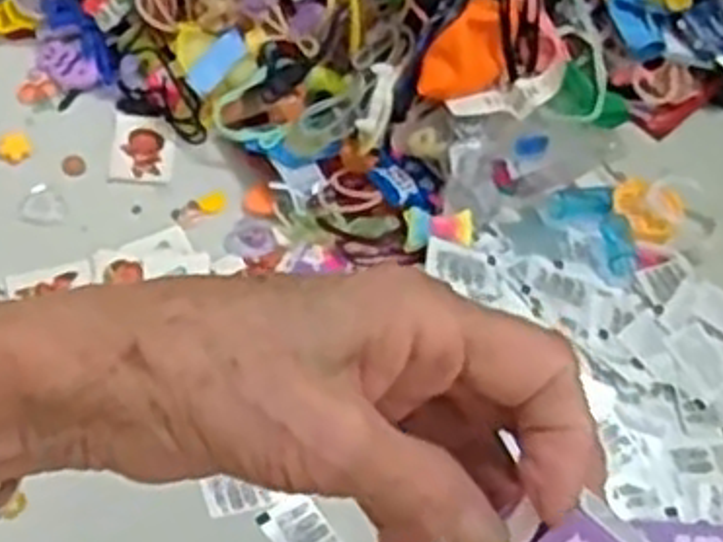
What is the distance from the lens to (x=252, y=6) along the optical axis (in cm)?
54.9

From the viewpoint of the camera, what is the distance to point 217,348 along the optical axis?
0.25 meters

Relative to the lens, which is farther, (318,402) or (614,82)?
(614,82)

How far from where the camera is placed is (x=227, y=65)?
21.77 inches

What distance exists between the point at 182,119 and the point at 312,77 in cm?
6.7

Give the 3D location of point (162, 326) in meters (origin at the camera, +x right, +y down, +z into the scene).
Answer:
(-0.045, 0.012, 0.251)

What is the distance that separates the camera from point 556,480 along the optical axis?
0.924 ft

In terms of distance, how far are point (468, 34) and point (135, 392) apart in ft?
1.02

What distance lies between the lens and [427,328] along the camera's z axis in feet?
0.89

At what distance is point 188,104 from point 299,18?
0.07m

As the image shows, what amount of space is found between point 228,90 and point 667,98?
0.23m

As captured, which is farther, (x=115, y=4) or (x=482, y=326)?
(x=115, y=4)

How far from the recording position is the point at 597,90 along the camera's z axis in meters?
0.58

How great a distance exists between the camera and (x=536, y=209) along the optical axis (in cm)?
55.9

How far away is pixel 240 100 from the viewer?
0.55m

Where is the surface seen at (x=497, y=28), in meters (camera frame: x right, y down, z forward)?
(0.059, -0.109, 0.529)

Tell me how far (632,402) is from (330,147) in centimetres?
17.6

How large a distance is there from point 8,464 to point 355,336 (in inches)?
3.64

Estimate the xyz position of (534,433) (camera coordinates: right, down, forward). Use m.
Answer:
(0.041, 0.040, 0.287)

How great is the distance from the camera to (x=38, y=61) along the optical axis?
0.57 m
